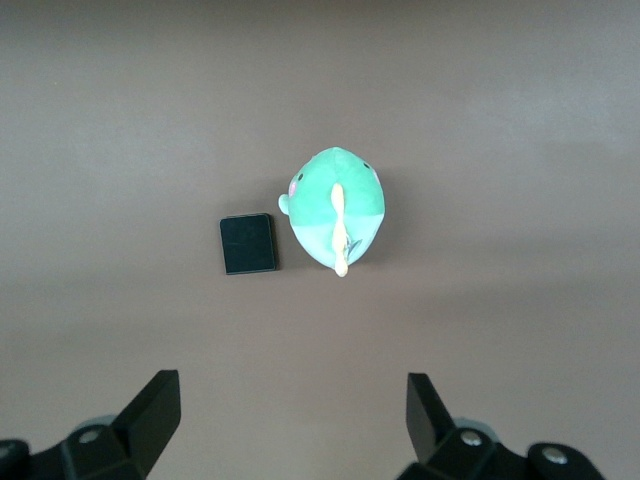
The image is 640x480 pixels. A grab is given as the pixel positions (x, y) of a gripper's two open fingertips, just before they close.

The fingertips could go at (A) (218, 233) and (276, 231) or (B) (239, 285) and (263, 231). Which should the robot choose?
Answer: A

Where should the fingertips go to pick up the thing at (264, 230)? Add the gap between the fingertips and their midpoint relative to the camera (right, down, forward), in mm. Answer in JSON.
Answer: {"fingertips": [[219, 247], [280, 241]], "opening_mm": 90, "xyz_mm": [-106, 4, 565]}

